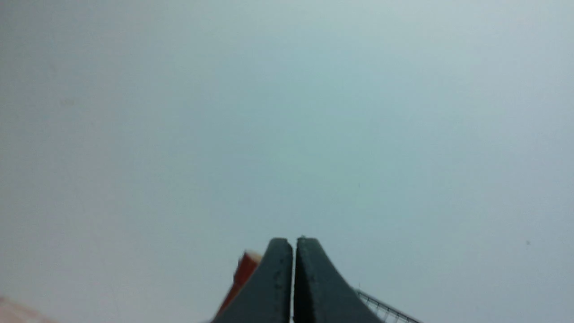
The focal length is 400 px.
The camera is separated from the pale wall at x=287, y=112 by 0.546 m.
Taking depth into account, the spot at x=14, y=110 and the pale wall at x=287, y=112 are 0.342 m apart.
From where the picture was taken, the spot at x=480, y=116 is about 0.582 m away.
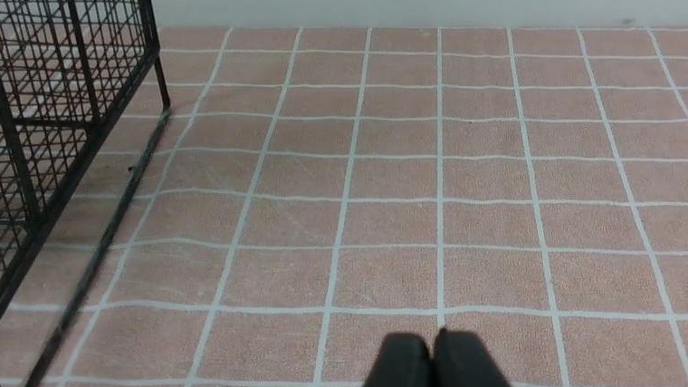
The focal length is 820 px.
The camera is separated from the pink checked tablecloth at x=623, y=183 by 0.435 m.
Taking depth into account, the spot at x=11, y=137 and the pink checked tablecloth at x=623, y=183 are 0.299 m apart.
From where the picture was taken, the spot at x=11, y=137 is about 0.332 m away.
